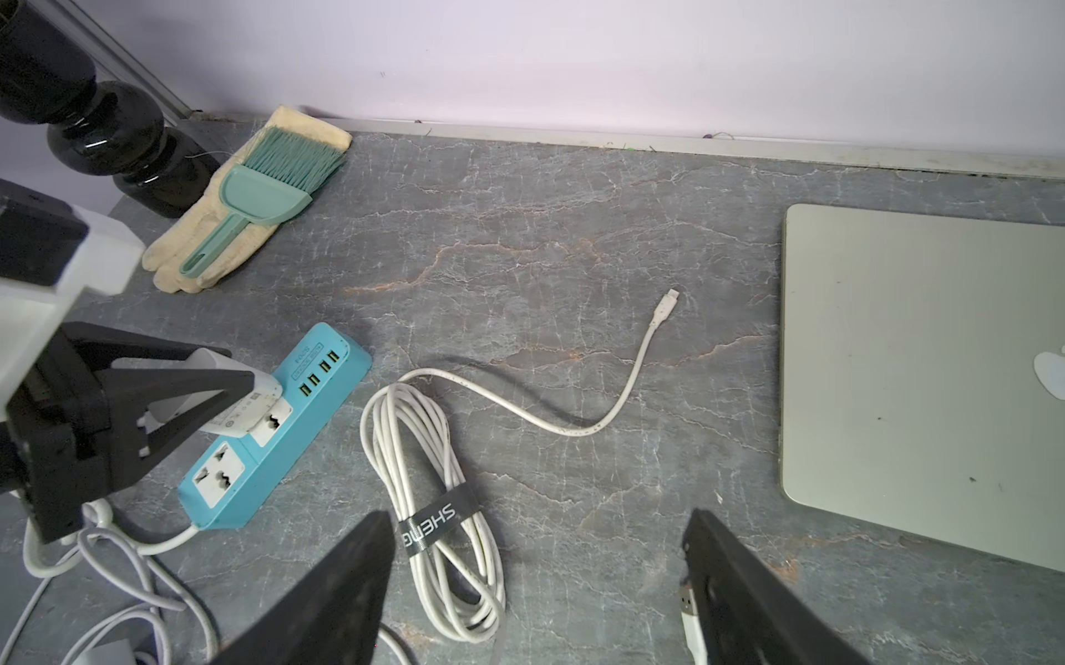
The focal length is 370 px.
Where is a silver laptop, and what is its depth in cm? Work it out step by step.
Position in the image: (922, 363)
Opposite edges: (922, 534), (926, 216)
Apparent size = sqrt((926 - 922)^2 + (534 - 216)^2) = 318 px
Actual size ≈ 21.4 cm
Depth = focal length * actual size / apparent size = 370 * 21.4 / 318 = 24.9 cm
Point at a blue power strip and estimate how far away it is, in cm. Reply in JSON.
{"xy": [242, 467], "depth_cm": 27.4}
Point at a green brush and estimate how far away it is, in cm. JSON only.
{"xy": [264, 192], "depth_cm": 41.5}
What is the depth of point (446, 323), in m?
0.329
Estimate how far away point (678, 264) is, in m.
0.310
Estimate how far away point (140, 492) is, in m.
0.323
